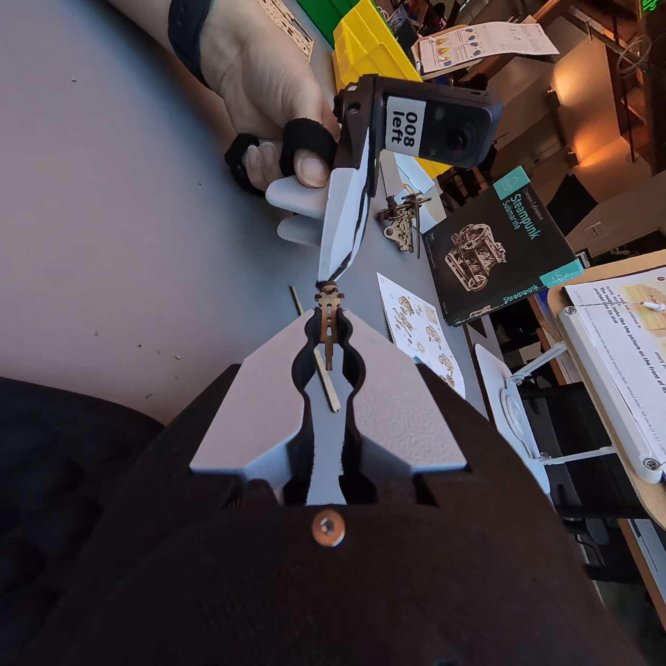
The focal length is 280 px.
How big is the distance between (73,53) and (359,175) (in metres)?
0.198

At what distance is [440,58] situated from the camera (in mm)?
1017

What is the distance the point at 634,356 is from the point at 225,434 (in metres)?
0.473

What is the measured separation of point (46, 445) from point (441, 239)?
0.526 metres

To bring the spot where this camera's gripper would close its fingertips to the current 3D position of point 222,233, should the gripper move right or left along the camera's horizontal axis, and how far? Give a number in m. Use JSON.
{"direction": "left", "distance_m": 0.078}

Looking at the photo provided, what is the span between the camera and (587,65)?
4.730m

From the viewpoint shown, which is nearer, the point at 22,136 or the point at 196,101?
the point at 22,136

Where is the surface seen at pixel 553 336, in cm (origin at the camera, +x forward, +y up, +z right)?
(150.8, -1.8, 118.8)

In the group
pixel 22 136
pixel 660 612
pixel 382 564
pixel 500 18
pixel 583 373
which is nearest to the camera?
pixel 382 564

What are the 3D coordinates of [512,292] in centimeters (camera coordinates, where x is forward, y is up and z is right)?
(37.2, 5.4, 24.0)

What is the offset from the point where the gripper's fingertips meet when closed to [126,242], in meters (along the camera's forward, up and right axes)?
(0.000, 0.036, -0.112)

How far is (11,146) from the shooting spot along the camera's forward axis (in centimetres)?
13.4

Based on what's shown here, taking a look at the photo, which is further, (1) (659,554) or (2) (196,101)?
(1) (659,554)

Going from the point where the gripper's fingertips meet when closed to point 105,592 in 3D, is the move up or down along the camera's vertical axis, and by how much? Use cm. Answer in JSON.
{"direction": "down", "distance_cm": 5.6}

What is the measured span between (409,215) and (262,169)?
24.2cm

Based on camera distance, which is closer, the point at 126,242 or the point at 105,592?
the point at 105,592

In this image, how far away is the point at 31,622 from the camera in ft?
0.256

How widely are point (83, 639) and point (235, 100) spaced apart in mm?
272

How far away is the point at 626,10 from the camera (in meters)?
3.966

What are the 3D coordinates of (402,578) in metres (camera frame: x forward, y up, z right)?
(0.044, -0.039, 0.011)

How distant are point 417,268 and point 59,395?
17.21 inches

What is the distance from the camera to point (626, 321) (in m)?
0.358

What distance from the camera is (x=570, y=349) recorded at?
379 mm

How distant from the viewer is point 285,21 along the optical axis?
1.520 feet

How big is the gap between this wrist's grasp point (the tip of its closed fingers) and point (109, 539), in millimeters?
120

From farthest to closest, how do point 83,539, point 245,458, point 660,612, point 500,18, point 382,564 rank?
point 500,18, point 660,612, point 83,539, point 245,458, point 382,564

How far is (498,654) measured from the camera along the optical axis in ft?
0.123
